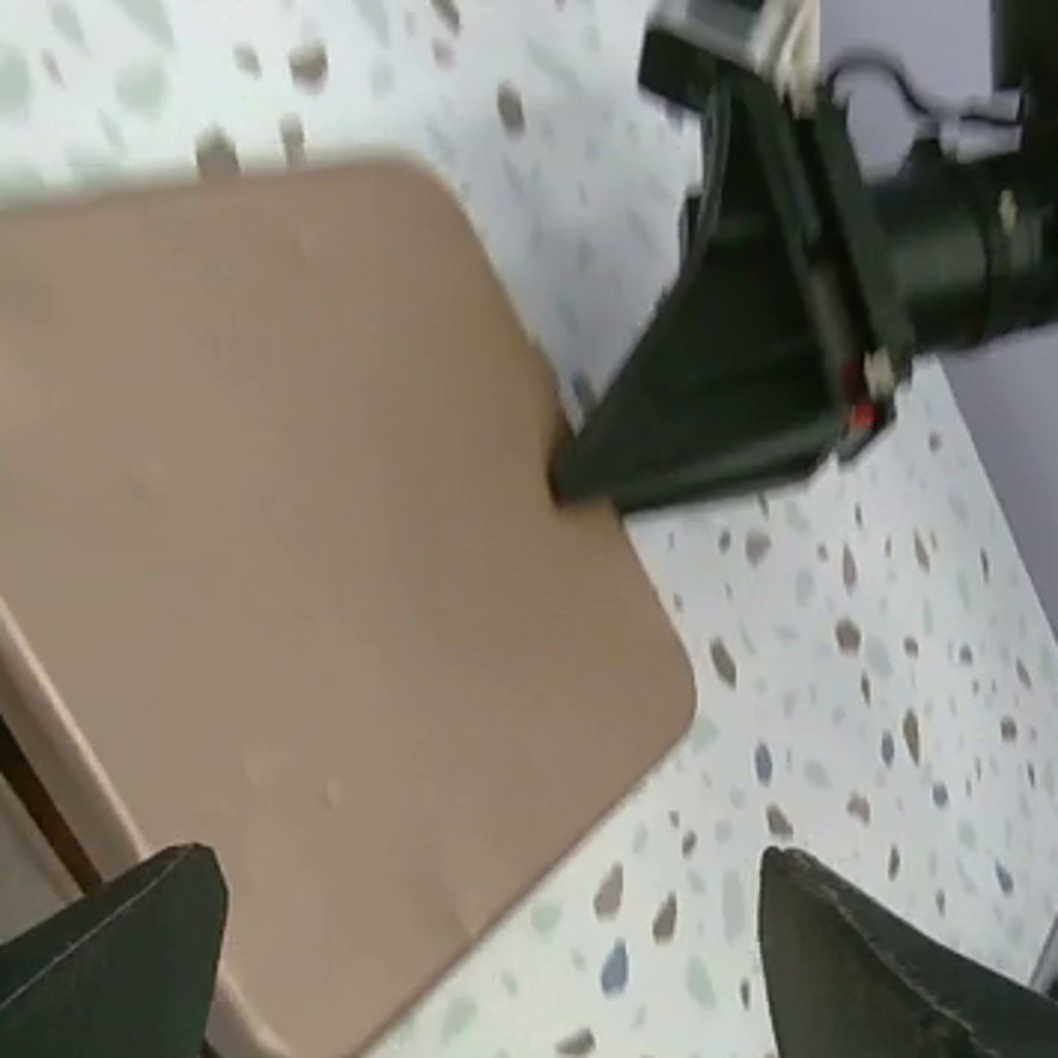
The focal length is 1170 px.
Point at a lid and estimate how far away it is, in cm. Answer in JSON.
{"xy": [204, 445], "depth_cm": 24.5}
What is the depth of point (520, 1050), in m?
0.370
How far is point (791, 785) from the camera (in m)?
0.494
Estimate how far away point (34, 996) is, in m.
0.094
